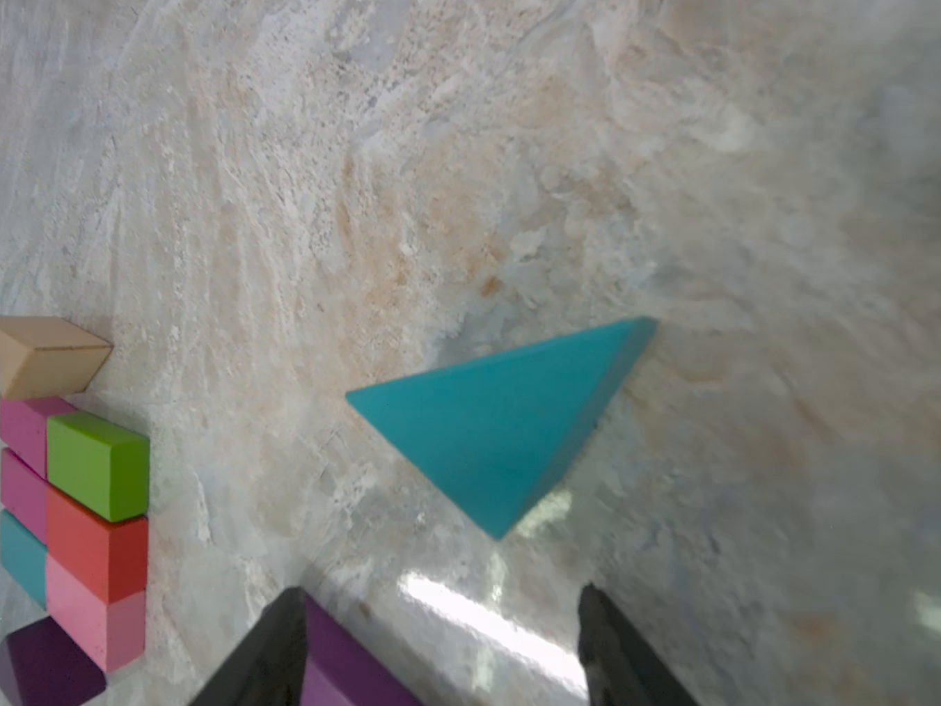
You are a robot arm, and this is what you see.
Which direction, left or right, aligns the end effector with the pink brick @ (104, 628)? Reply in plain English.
Horizontally, the pink brick @ (104, 628) is offset from the gripper to the left.
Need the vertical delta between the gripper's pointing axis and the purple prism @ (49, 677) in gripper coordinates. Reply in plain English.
Aligning the fingers with the purple prism @ (49, 677), as seen in the wrist camera, takes a vertical move of 5.2 in down.
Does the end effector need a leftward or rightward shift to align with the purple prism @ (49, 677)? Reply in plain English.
To bring the tool in line with the purple prism @ (49, 677), nudge it left.
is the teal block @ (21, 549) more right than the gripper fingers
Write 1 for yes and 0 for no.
0
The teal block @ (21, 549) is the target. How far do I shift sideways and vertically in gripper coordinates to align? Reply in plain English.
To line the gripper up with the teal block @ (21, 549) in its own frame, it should move 8.5 in left and 4.1 in down.
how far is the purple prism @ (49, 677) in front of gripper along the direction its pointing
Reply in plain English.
The gripper's remaining advance to be level with the purple prism @ (49, 677) is 2.5 in.
